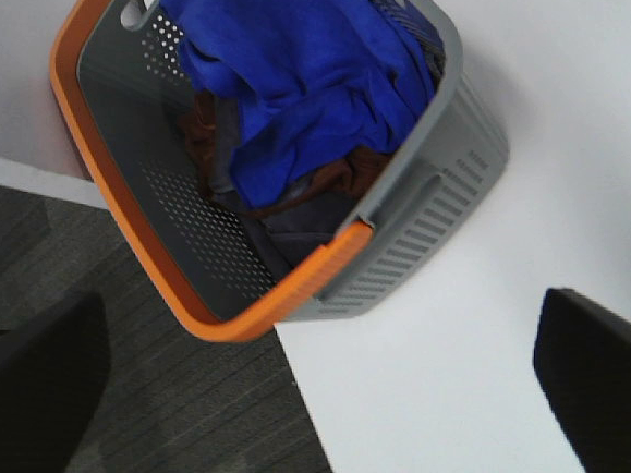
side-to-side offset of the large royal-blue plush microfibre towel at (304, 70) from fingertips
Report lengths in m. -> 0.011 m left
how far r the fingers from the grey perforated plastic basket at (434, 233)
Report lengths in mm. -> 325 mm
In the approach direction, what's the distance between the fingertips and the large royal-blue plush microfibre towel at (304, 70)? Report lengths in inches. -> 16.6 in
